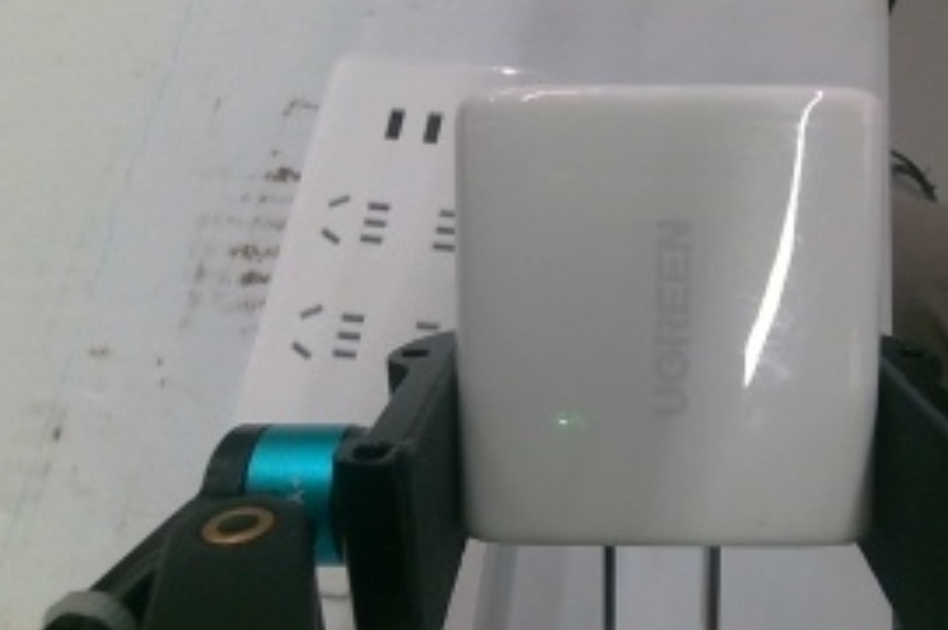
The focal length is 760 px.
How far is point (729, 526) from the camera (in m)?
0.092
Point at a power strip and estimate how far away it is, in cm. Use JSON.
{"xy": [362, 271], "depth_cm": 25.4}
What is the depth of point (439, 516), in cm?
8.3
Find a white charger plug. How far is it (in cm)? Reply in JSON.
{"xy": [673, 208], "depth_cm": 8.7}
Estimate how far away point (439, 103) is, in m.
0.275
